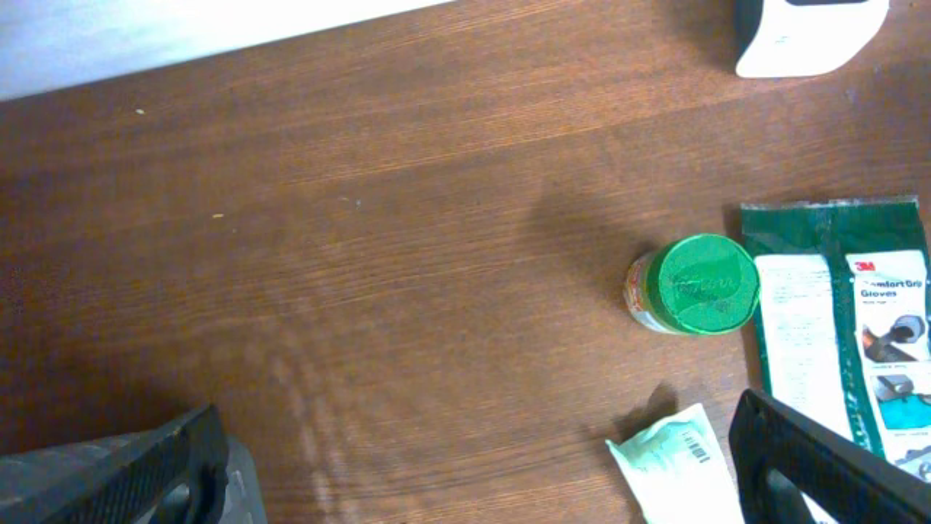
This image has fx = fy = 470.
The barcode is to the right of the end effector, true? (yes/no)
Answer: yes
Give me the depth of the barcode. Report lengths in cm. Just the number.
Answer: 34.4
